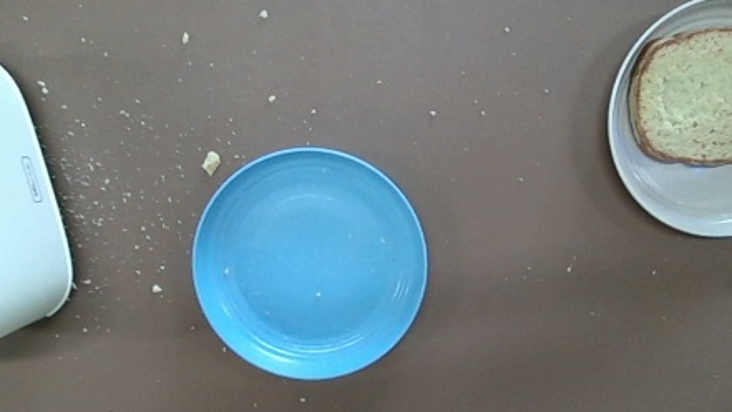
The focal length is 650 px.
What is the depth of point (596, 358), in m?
0.58
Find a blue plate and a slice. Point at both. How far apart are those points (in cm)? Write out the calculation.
Blue plate: pixel (311, 248), depth ≈ 55.9 cm
Slice: pixel (721, 95), depth ≈ 51.8 cm
Difference in the image plane ≈ 35.7 cm
Depth difference = 55.9 − 51.8 = 4.1 cm
Distance = √(difference in the image plane² + depth difference²) = √(35.7² + 4.1²) = 35.9 cm
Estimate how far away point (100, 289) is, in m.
0.57
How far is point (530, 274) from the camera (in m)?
0.57
